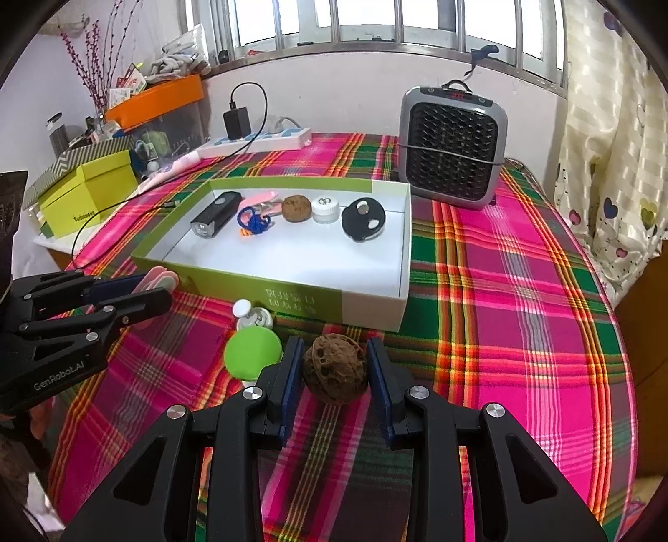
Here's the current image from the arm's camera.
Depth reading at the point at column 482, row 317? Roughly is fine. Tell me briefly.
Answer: Looks like 16 centimeters.
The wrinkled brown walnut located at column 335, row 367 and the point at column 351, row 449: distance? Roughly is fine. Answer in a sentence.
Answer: I'd say 6 centimeters.
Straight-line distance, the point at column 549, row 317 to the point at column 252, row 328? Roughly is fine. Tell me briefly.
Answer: ~22 centimeters
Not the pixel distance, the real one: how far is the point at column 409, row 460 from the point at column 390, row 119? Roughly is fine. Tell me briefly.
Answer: About 60 centimeters.
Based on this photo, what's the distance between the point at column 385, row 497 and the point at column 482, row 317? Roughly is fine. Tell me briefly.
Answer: Straight line: 14 centimeters.
